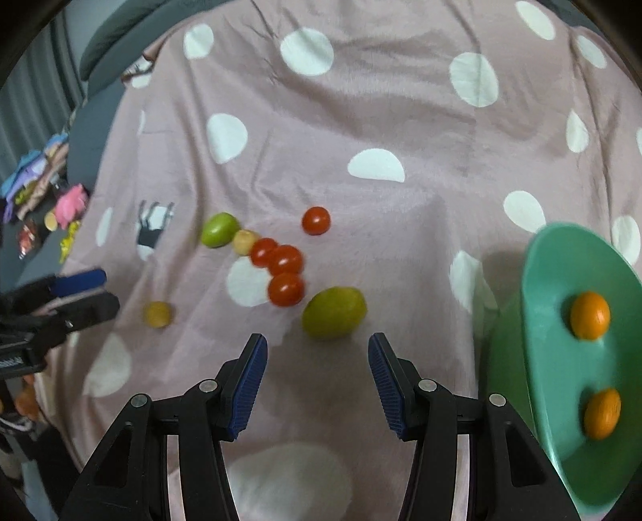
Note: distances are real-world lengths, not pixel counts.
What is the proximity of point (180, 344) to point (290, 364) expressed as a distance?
0.102m

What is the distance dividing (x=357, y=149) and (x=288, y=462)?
31.6 centimetres

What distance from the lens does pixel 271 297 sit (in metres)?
0.189

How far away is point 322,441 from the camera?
0.124 metres

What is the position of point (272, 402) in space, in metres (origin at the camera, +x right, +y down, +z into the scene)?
(-0.032, 0.087, 0.149)

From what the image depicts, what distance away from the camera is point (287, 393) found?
152 mm

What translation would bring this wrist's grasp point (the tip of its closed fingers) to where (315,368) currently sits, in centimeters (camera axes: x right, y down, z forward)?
(-0.4, 2.8, 3.2)

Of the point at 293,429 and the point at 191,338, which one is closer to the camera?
the point at 293,429

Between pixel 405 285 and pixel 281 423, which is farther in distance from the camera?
pixel 405 285

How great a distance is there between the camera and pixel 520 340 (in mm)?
79

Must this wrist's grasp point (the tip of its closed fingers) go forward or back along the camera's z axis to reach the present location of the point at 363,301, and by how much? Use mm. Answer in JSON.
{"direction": "forward", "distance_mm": 34}

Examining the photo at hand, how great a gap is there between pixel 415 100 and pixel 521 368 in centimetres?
28.0

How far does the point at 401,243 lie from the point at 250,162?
0.196 meters

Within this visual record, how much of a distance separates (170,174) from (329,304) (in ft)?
0.856

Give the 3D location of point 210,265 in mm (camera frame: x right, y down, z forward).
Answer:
(-114, -9, 239)

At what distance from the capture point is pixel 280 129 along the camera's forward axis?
0.271m

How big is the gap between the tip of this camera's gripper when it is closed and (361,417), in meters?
0.057

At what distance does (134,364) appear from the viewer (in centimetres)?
16.8

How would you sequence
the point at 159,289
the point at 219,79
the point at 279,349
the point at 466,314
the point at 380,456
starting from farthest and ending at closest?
the point at 219,79 → the point at 159,289 → the point at 279,349 → the point at 466,314 → the point at 380,456

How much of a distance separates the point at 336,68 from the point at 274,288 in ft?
0.836

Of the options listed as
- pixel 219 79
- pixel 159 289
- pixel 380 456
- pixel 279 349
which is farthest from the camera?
pixel 219 79

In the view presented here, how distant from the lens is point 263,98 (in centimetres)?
25.8

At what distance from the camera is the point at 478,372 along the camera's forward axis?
0.113m

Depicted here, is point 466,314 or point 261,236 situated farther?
point 261,236

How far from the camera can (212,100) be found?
246 millimetres

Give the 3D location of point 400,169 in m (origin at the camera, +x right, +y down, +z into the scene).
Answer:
(0.097, -0.127, 0.268)

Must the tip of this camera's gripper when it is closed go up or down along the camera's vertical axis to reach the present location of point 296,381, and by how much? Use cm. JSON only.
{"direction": "down", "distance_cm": 3.7}
